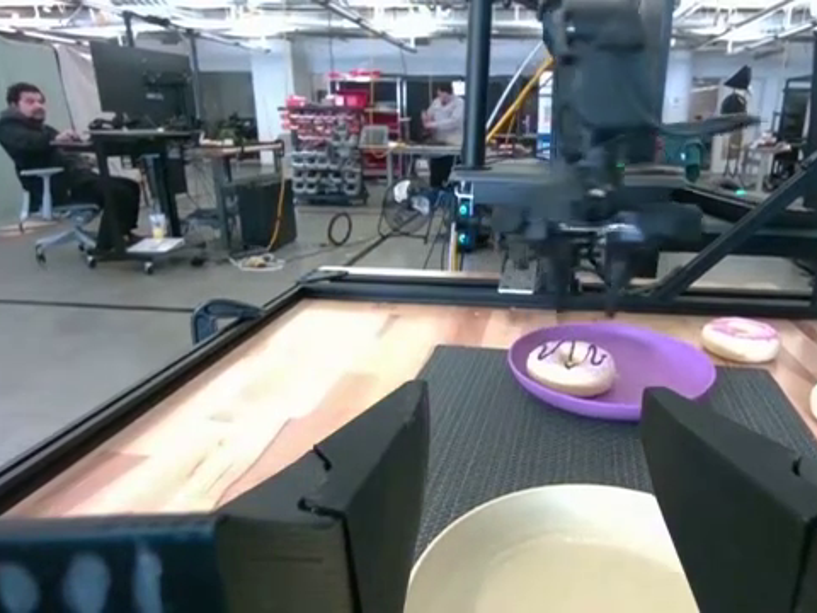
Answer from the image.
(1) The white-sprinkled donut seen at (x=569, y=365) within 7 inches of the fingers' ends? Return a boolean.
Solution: false
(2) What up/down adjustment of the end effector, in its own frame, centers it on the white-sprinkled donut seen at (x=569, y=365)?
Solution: 6.3 inches down
